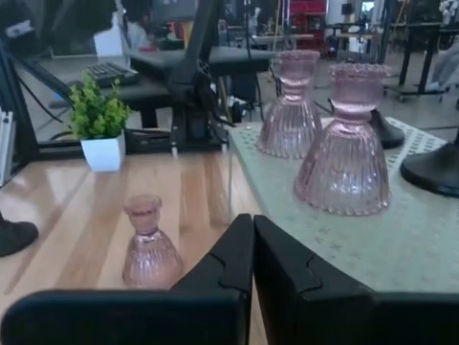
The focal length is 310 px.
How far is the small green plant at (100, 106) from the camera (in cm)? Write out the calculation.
Real size ≈ 9.0 cm
Endpoints: (73, 106), (126, 106)
Apparent size = 126 − 73 = 53 px
Distance from the camera = focal length × real size ÷ apparent size = 310 × 9.0 ÷ 53 = 52.6 cm
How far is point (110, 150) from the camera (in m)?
0.567
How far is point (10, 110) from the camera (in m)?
0.598
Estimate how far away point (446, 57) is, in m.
4.273
